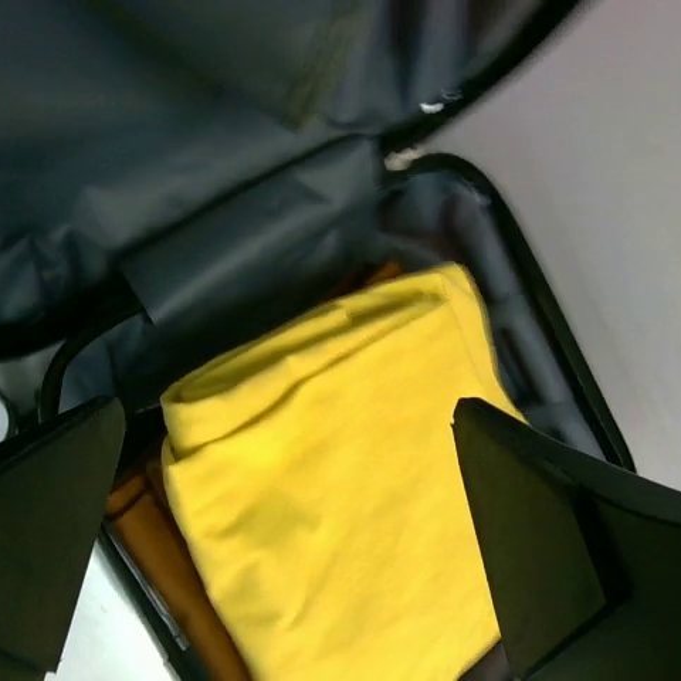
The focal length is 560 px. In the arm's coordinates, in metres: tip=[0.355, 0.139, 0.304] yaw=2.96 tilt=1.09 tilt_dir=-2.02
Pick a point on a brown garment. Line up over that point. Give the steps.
Brown garment: at (142, 532)
Where the gripper would land: (158, 418)
Error right in the picture ≈ 0.000 m
Error up in the picture ≈ -0.065 m
Picture right, in the arm's axes = (cos(yaw), sin(yaw)) = (cos(2.96), sin(2.96)) = (-0.984, 0.181)
Picture up, in the arm's axes = (-sin(yaw), cos(yaw)) = (-0.181, -0.984)
Move = error right × picture right + error up × picture up = 0.000 × (-0.984, 0.181) + (-0.065) × (-0.181, -0.984) = (0.012, 0.064) m
Target = tip + move = (0.355, 0.139) + (0.012, 0.064) = (0.367, 0.203) m
Length of the move = √(0.012² + 0.064²) = 0.065 m
Lined up to begin with (within 0.02 m)? 0.065 ≥ 0.02, so no
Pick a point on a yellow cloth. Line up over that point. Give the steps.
Yellow cloth: at (334, 483)
Where the gripper would land: (158, 418)
Error right in the picture ≈ 0.123 m
Error up in the picture ≈ -0.042 m
Picture right, in the arm's axes = (cos(yaw), sin(yaw)) = (cos(2.96), sin(2.96)) = (-0.984, 0.181)
Picture up, in the arm's axes = (-sin(yaw), cos(yaw)) = (-0.181, -0.984)
Move = error right × picture right + error up × picture up = 0.123 × (-0.984, 0.181) + (-0.042) × (-0.181, -0.984) = (-0.113, 0.064) m
Target = tip + move = (0.355, 0.139) + (-0.113, 0.064) = (0.242, 0.203) m
Length of the move = √((-0.113)² + 0.064²) = 0.130 m
Lined up to begin with (within 0.02 m)? 0.130 ≥ 0.02, so no
